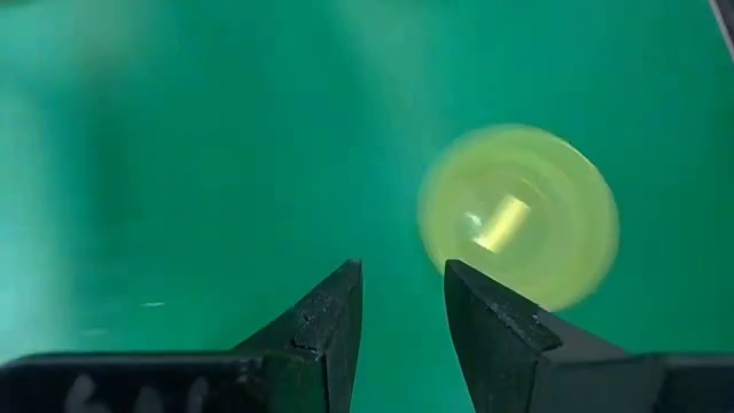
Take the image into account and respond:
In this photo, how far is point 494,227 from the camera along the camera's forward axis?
291 mm

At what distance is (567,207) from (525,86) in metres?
0.112

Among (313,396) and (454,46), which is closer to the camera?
(313,396)

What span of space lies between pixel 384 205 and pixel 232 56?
0.197m

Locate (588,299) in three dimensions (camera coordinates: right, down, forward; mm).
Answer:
(174, 70, 293)

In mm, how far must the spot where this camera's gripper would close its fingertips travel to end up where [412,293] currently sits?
199

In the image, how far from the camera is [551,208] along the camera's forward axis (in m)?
0.283

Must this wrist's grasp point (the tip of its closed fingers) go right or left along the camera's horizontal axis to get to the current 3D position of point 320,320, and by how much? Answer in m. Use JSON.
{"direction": "left", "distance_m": 0.019}

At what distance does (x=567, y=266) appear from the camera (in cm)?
26.8

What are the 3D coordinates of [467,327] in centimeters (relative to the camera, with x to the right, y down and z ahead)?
(2.3, 2.8, 8.9)

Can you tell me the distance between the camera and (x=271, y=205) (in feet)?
1.033

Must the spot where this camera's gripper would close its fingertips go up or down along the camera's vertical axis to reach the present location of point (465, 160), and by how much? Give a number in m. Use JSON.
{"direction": "up", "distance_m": 0.058}

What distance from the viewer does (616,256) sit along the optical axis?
29.7 cm

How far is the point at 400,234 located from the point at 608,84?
21.8 cm

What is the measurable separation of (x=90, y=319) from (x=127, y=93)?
202mm

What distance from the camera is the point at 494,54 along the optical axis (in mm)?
322

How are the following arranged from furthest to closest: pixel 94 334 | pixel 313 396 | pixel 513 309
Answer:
pixel 94 334 > pixel 513 309 > pixel 313 396

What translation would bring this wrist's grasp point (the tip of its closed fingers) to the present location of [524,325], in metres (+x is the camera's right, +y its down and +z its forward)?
(0.018, 0.001, -0.043)

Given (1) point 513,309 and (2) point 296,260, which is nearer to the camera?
(1) point 513,309

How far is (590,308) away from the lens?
0.960ft

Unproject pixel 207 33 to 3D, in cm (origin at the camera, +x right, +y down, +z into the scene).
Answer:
(-15.2, -16.6, 34.3)

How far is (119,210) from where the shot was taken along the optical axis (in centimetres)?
32.2

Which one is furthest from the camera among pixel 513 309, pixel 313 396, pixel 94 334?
pixel 94 334

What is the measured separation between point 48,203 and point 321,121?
0.254 m

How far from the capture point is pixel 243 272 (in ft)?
1.017

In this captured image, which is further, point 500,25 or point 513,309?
point 500,25

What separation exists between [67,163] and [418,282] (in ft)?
1.082
